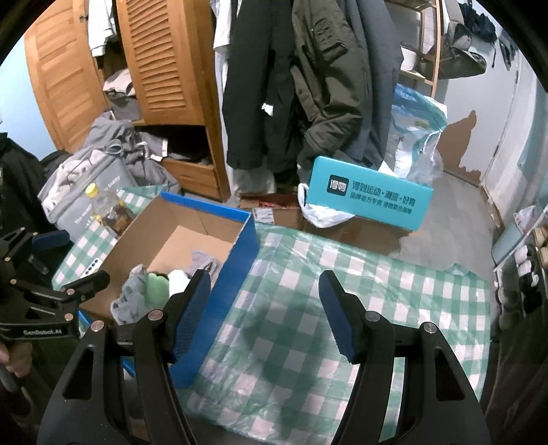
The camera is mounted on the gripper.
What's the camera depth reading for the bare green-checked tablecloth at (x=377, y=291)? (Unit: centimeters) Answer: That's 35.5 cm.
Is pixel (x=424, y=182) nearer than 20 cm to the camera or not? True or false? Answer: false
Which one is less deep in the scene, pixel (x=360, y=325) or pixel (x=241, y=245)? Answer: Closer: pixel (x=360, y=325)
